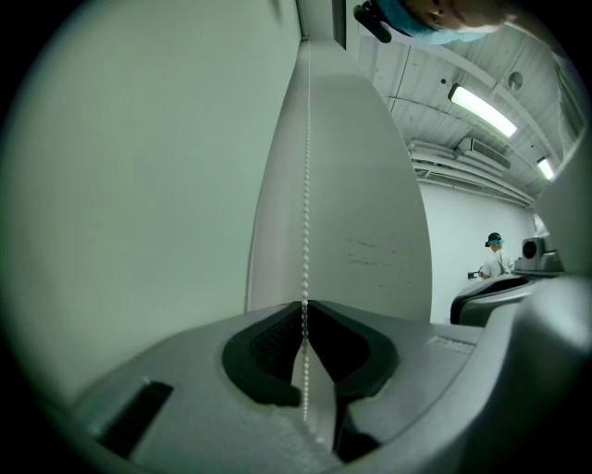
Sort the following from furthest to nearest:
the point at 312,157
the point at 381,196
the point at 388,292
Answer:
1. the point at 312,157
2. the point at 381,196
3. the point at 388,292

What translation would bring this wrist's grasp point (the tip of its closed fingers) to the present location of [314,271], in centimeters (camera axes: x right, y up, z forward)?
(0.8, 1.9, 2.3)

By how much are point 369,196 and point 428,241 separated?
81 millimetres

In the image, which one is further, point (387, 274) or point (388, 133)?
point (388, 133)

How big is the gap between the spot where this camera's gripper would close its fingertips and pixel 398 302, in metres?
0.09

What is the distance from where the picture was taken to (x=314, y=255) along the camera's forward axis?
13.6 cm

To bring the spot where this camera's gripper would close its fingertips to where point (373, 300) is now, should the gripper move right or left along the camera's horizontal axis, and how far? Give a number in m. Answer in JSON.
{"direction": "right", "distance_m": 0.063}

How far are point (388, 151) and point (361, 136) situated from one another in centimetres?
4.2

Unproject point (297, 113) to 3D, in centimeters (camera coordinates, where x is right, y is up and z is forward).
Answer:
(-0.2, 20.5, 18.8)

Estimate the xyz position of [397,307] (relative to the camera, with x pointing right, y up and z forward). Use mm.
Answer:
(95, -69, 110)

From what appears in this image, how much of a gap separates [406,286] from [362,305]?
0.05 meters

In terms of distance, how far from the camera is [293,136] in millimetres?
176

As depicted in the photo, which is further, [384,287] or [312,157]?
[312,157]

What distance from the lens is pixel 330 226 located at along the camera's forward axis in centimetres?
14.0

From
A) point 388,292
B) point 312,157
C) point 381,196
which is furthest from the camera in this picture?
point 312,157

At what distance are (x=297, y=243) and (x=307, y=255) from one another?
0.02 metres

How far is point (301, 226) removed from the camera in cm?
14.7

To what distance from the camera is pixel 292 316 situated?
88mm

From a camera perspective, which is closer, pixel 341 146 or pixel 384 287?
pixel 384 287

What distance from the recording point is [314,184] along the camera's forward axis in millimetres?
154

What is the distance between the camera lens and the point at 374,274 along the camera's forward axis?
12.2 cm

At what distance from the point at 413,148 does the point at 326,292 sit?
198.8 centimetres

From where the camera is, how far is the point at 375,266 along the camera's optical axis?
0.404ft

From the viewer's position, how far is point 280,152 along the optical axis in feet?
0.56

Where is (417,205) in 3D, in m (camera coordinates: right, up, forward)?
(0.134, 0.034, 0.127)

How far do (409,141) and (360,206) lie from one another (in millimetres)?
2174
